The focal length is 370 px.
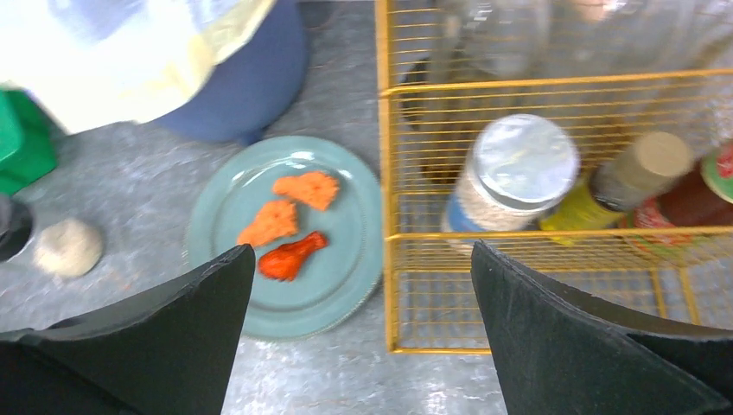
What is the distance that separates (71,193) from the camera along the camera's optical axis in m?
0.453

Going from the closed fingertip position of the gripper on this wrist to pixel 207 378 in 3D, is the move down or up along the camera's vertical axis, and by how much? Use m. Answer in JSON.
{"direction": "down", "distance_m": 0.031}

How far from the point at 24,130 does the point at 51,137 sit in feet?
0.215

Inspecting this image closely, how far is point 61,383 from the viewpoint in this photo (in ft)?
0.186

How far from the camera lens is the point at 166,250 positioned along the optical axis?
16.37 inches

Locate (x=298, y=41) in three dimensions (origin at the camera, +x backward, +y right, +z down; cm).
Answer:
(-40.7, -7.2, -18.3)

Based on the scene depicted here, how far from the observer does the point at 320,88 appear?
465mm

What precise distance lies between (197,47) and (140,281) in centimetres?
27.7

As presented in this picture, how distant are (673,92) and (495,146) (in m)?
0.111

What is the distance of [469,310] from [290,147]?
0.843ft

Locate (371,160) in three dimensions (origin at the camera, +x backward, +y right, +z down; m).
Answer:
(-0.426, 0.007, -0.054)

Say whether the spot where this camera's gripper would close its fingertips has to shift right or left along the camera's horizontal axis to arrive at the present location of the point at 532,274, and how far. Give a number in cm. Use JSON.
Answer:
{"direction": "right", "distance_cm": 4.9}

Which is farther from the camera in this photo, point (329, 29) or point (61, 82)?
point (329, 29)

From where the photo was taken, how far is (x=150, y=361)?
79 mm

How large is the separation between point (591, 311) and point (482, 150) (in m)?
0.150

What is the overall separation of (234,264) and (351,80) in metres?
0.382

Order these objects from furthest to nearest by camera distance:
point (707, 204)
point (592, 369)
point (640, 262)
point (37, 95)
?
point (640, 262)
point (37, 95)
point (707, 204)
point (592, 369)

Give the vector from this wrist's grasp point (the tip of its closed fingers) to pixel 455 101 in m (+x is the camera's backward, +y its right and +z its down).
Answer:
(-0.086, 0.058, -0.084)

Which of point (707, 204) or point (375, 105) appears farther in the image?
point (375, 105)

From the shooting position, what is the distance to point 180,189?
17.27 inches

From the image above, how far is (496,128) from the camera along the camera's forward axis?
0.220m

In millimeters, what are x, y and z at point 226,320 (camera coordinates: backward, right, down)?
(-119, -44, 36)

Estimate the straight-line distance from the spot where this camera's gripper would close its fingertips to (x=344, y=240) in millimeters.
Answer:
239

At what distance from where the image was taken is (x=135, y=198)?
1.449ft

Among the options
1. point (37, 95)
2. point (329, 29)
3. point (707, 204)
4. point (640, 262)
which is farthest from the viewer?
point (329, 29)

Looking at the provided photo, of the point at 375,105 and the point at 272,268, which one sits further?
the point at 375,105

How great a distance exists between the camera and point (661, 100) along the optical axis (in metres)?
0.226
